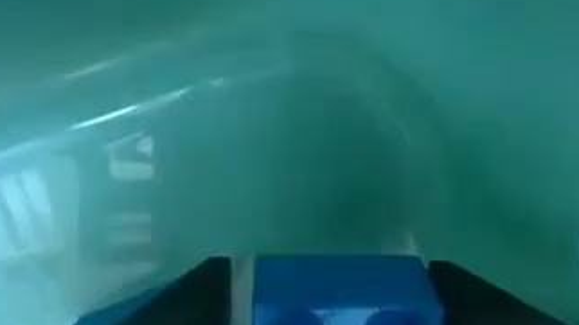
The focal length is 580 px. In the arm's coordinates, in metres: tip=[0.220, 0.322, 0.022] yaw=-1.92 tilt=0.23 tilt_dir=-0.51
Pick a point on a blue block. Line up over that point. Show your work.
Blue block: pixel (347, 313)
Where the gripper would land: (325, 289)
Offset right in the picture ≈ 0.001 m
Offset up in the picture ≈ 0.003 m
Picture right, in the arm's axes = (cos(yaw), sin(yaw)) = (cos(-1.92), sin(-1.92)) = (-0.342, -0.940)
Picture up, in the arm's axes = (-sin(yaw), cos(yaw)) = (0.940, -0.342)
Move = offset right × picture right + offset up × picture up = 0.001 × (-0.342, -0.940) + 0.003 × (0.940, -0.342) = (0.002, -0.002) m
Goal = tip + move = (0.220, 0.322) + (0.002, -0.002) = (0.222, 0.320) m
Length of the move = √(0.002² + (-0.002)²) = 0.003 m
Lined up to begin with (within 0.02 m)? 0.003 < 0.02, so yes
